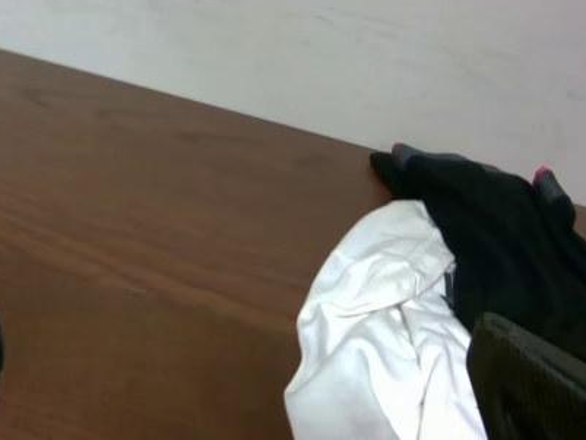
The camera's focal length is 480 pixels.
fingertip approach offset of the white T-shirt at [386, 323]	7 inches
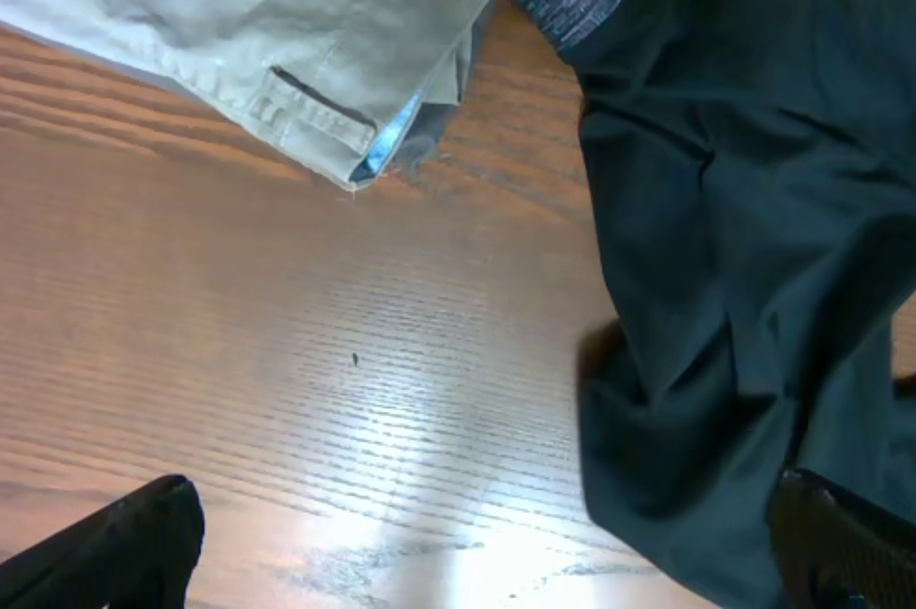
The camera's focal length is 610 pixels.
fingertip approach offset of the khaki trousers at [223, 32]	7 inches
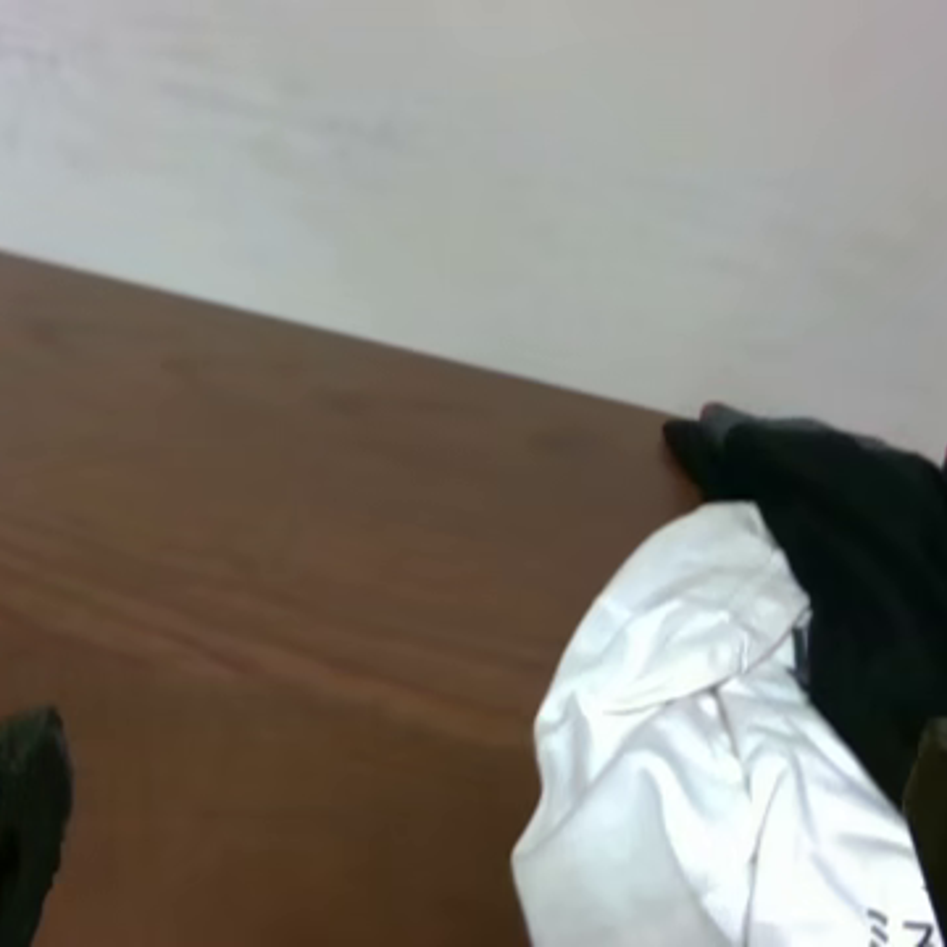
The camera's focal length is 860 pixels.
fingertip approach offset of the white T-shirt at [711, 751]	6 inches
